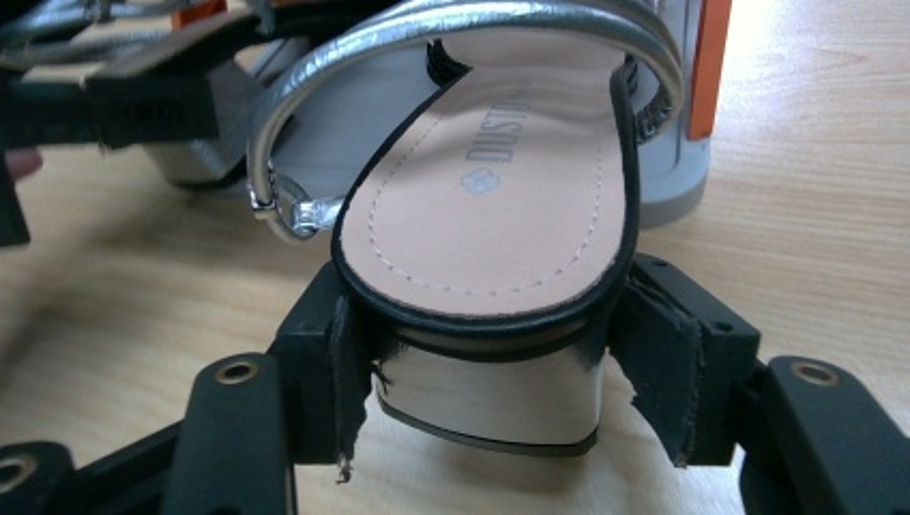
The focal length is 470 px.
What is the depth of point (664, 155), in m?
0.158
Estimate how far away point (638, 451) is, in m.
0.116
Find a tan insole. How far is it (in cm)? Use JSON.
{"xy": [483, 217], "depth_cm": 8.1}
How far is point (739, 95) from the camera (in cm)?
18.0
